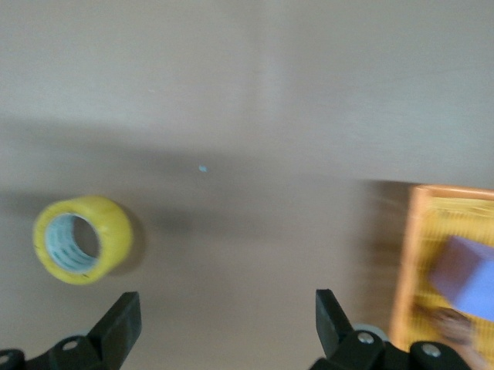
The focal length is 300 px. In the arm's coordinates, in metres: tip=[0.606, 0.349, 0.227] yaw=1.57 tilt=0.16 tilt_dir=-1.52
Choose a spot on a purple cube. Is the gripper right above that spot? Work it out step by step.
Purple cube: pixel (461, 275)
Spot straight below the gripper: (267, 210)
Offset right in the picture ≈ 0.209 m
Offset up in the picture ≈ -0.054 m
Picture right, in the arm's axes = (cos(yaw), sin(yaw)) = (cos(1.57), sin(1.57)) = (0.001, 1.000)
Picture up, in the arm's axes = (-sin(yaw), cos(yaw)) = (-1.000, 0.001)
Move = offset right · picture right + offset up · picture up = 0.209 · (0.001, 1.000) + (-0.054) · (-1.000, 0.001) = (0.054, 0.209) m
Goal = tip + move = (0.606, 0.349) + (0.054, 0.209) = (0.660, 0.558) m
Length of the move = √(0.054² + 0.209²) = 0.216 m
Lined up (within 0.02 m)? 0.216 ≥ 0.02, so no
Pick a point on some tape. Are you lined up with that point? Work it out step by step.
Tape: pixel (62, 257)
Spot straight below the gripper: (267, 210)
Offset right in the picture ≈ -0.270 m
Offset up in the picture ≈ -0.062 m
Picture right, in the arm's axes = (cos(yaw), sin(yaw)) = (cos(1.57), sin(1.57)) = (0.001, 1.000)
Picture up, in the arm's axes = (-sin(yaw), cos(yaw)) = (-1.000, 0.001)
Move = offset right · picture right + offset up · picture up = -0.270 · (0.001, 1.000) + (-0.062) · (-1.000, 0.001) = (0.062, -0.270) m
Goal = tip + move = (0.606, 0.349) + (0.062, -0.270) = (0.668, 0.079) m
Length of the move = √(0.062² + (-0.270)²) = 0.277 m
Lined up (within 0.02 m)? 0.277 ≥ 0.02, so no
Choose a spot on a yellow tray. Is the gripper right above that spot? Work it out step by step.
Yellow tray: pixel (443, 211)
Spot straight below the gripper: (267, 210)
Offset right in the picture ≈ 0.206 m
Offset up in the picture ≈ 0.005 m
Picture right, in the arm's axes = (cos(yaw), sin(yaw)) = (cos(1.57), sin(1.57)) = (0.001, 1.000)
Picture up, in the arm's axes = (-sin(yaw), cos(yaw)) = (-1.000, 0.001)
Move = offset right · picture right + offset up · picture up = 0.206 · (0.001, 1.000) + 0.005 · (-1.000, 0.001) = (-0.005, 0.206) m
Goal = tip + move = (0.606, 0.349) + (-0.005, 0.206) = (0.601, 0.555) m
Length of the move = √((-0.005)² + 0.206²) = 0.206 m
Lined up (within 0.02 m)? 0.206 ≥ 0.02, so no
